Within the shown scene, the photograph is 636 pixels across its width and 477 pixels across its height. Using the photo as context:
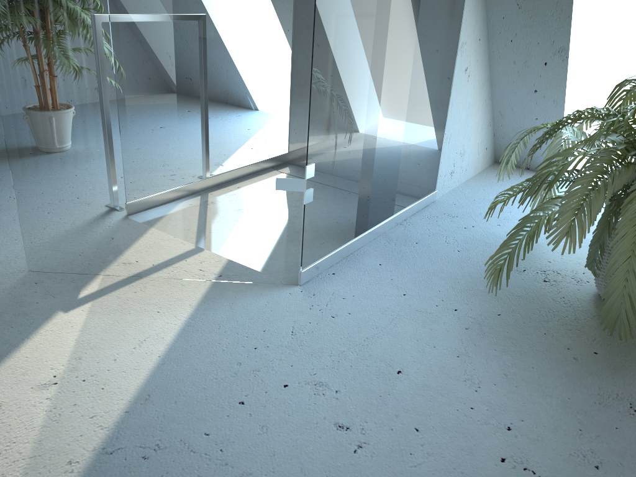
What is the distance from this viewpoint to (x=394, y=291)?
207 cm

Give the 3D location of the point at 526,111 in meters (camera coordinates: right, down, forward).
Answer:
(1.23, -0.75, 3.25)

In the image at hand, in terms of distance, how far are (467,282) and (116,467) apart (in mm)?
1428

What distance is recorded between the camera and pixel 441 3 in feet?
7.79

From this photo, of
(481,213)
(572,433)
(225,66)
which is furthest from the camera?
(481,213)

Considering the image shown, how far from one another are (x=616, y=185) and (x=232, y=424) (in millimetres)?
1362

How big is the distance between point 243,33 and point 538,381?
1374 millimetres

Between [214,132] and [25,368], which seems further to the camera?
[214,132]

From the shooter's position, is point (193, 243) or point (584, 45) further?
point (584, 45)

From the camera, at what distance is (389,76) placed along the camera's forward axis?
2177 mm

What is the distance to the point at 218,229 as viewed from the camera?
6.46 feet

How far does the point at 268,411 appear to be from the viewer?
145 centimetres

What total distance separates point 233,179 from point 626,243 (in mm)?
1257

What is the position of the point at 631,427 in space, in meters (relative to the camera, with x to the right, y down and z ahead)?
(0.84, 0.51, 1.48)

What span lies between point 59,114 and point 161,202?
0.42 meters

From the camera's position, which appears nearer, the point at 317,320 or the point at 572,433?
the point at 572,433

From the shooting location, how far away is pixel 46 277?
201cm

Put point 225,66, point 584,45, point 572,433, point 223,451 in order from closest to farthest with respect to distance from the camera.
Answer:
point 223,451, point 572,433, point 225,66, point 584,45

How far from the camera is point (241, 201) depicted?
192 centimetres

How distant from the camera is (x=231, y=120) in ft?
5.92

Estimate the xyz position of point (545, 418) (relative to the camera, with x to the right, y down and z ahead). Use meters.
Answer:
(0.61, 0.49, 1.49)

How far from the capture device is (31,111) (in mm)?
1792

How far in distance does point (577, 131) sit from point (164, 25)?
1.57 m
